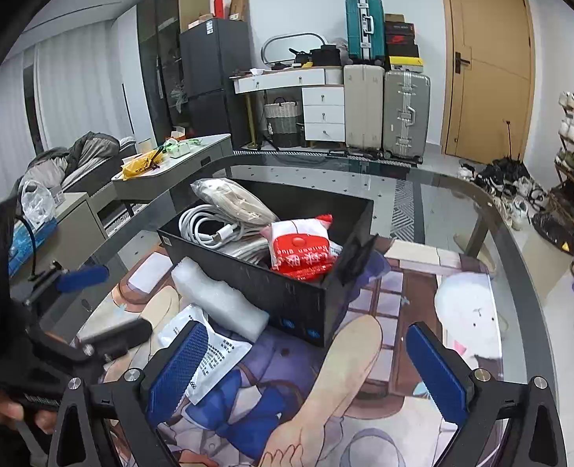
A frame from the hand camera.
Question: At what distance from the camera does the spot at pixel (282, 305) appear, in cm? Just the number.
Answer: 16.6

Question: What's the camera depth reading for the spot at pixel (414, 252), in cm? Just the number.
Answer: 25.4

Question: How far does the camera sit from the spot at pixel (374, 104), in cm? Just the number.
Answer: 154.8

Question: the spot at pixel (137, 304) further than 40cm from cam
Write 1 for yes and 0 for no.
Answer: 0

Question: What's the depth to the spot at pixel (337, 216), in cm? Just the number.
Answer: 23.9

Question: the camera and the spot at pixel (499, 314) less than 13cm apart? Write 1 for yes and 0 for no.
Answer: 0

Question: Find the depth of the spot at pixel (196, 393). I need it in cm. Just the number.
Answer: 14.6

